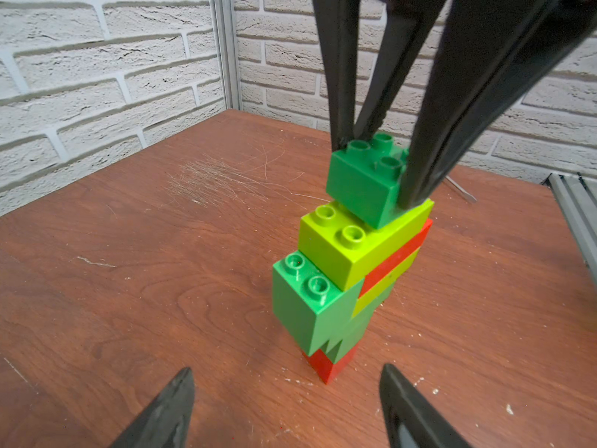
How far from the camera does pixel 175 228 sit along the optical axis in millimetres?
326

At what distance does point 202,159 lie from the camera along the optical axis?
0.462 metres

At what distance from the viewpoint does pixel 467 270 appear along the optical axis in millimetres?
302

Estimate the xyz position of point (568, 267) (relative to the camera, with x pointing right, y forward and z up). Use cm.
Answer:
(32.8, 31.5, -5.0)

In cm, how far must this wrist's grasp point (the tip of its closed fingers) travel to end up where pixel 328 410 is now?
12.8

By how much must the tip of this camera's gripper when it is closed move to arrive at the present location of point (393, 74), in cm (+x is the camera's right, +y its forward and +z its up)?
(4.1, 1.0, 10.9)

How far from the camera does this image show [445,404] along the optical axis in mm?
198

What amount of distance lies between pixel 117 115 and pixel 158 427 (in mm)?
543

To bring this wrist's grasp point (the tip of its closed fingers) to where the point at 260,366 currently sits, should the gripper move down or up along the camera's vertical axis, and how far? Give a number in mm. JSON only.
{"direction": "down", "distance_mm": 61}

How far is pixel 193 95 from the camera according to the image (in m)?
0.592

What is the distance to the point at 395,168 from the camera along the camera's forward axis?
0.308 feet

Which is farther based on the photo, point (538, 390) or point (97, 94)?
point (97, 94)

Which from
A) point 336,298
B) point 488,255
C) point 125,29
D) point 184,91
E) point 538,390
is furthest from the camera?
point 184,91

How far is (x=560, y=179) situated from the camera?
1.598 feet

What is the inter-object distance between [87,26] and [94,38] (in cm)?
1.5

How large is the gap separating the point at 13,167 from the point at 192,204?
257mm

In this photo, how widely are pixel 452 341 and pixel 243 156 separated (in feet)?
1.340

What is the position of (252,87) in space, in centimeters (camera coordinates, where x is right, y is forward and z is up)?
(-12.4, 66.4, 33.3)

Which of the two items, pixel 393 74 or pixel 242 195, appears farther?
pixel 242 195

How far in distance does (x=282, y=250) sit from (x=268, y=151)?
0.830 feet

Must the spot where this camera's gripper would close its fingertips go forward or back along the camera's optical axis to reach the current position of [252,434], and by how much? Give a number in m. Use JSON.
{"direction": "forward", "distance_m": 0.082}

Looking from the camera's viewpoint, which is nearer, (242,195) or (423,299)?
(423,299)

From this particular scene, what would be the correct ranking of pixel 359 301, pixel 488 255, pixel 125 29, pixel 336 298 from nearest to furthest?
pixel 336 298, pixel 359 301, pixel 488 255, pixel 125 29

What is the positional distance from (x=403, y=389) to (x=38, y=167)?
0.534 meters

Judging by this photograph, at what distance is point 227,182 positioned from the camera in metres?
0.409

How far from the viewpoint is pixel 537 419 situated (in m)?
0.195

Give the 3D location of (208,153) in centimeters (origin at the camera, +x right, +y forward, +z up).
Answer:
(-17.4, 47.9, 12.5)
